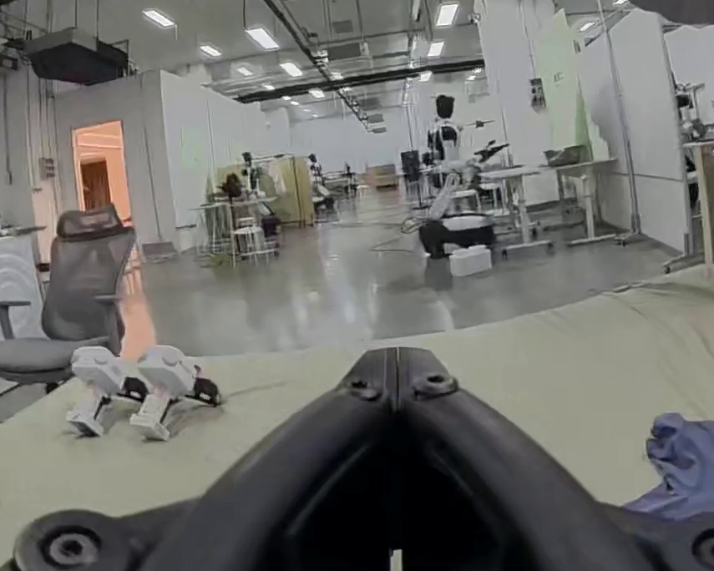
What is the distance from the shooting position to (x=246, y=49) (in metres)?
7.357

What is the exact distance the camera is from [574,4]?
5720 millimetres

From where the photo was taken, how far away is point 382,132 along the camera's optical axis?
7407 millimetres

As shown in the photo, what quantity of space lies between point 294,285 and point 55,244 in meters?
2.484

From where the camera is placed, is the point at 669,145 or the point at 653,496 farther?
the point at 669,145

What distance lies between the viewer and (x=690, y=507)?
1.560ft

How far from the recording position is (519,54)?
17.837 ft

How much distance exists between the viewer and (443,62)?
6953 mm

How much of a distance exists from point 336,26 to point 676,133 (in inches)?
266.43

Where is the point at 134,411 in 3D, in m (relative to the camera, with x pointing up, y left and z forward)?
(-0.325, 0.523, 1.056)

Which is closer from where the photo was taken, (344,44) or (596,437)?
(596,437)

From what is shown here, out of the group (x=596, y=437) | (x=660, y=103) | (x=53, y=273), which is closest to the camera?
(x=596, y=437)

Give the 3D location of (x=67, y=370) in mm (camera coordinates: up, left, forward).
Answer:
(-372, 1043, 1549)

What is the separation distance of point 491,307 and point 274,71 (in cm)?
641.5

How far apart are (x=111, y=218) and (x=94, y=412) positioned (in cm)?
148.4

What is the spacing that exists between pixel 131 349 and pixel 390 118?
572.8 centimetres

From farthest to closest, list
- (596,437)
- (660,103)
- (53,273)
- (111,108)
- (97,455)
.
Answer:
(111,108)
(660,103)
(53,273)
(97,455)
(596,437)

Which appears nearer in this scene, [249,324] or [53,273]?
[53,273]

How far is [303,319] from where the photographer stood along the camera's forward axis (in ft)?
11.051

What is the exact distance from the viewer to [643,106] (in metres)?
2.790

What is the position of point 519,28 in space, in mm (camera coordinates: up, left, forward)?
(3355, -2196, 5386)

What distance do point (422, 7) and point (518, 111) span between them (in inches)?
114.31

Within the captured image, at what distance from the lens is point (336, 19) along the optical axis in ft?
24.373
